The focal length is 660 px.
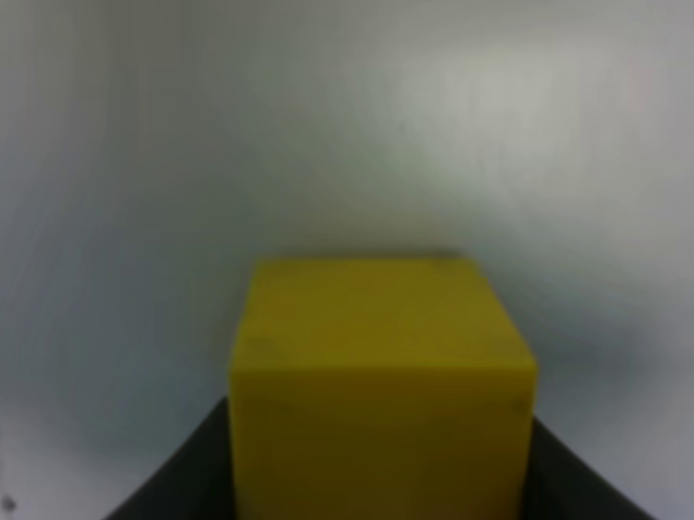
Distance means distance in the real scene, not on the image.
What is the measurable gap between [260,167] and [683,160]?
0.283 ft

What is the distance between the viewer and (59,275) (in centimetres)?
15.1

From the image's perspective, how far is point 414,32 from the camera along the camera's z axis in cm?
12.7

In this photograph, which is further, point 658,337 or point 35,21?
point 658,337

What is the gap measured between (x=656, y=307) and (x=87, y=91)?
5.06 inches

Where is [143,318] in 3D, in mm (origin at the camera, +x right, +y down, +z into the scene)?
(-47, 13, 154)

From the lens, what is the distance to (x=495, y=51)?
0.421 ft

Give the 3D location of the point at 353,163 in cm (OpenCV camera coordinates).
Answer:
(0.1, -2.0, 13.8)

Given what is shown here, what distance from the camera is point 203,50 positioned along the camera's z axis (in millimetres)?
130

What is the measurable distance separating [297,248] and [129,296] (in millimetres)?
41

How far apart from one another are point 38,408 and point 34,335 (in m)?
0.020

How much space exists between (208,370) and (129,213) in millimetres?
41

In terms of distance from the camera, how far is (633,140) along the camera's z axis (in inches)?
5.34

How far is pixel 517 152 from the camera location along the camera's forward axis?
0.138 metres

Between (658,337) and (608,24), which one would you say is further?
(658,337)

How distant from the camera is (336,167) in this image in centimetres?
13.9

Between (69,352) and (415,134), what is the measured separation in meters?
0.096

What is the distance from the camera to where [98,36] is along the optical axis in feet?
0.425

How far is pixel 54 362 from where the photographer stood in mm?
160

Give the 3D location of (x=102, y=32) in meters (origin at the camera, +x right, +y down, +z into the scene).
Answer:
(-0.047, -0.044, 0.129)

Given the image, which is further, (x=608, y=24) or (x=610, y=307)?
(x=610, y=307)
